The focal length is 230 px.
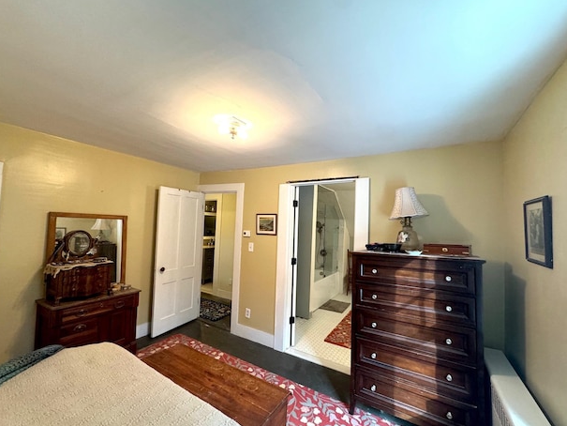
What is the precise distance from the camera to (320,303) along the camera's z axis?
4527mm

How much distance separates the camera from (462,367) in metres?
1.56

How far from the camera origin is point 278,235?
308 cm

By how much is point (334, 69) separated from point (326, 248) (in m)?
4.52

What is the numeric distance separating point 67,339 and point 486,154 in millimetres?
4201

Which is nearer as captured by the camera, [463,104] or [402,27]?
[402,27]

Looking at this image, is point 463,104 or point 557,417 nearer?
point 557,417

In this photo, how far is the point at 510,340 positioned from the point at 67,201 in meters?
4.31

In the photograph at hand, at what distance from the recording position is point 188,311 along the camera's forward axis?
12.0ft

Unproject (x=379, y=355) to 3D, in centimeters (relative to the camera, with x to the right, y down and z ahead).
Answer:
(78, 116, 186)

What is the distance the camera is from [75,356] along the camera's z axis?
144 cm

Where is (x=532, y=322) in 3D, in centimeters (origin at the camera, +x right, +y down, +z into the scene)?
(157, 69, 140)

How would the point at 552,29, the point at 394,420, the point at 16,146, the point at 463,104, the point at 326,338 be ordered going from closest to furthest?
1. the point at 552,29
2. the point at 463,104
3. the point at 394,420
4. the point at 16,146
5. the point at 326,338

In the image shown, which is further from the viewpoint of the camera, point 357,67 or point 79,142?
point 79,142

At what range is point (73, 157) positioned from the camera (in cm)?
259

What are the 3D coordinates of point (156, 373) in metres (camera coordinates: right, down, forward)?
(-0.72, 0.92, 1.33)

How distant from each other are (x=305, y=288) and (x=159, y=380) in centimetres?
290

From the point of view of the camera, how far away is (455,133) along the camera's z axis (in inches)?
75.9

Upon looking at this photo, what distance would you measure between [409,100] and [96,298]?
10.8 feet

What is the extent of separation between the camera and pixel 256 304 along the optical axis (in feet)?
10.5

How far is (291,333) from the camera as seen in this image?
304cm

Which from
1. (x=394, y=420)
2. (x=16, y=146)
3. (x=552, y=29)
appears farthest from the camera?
(x=16, y=146)

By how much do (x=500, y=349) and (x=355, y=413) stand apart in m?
1.34
